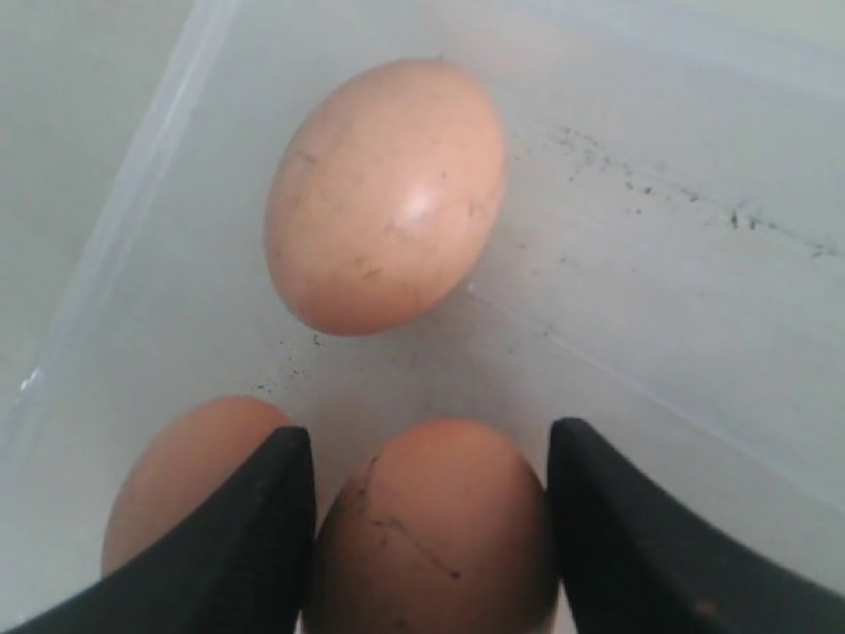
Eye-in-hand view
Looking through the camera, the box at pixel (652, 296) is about 13.2 cm away.
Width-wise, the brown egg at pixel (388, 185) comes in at 4.2 cm.
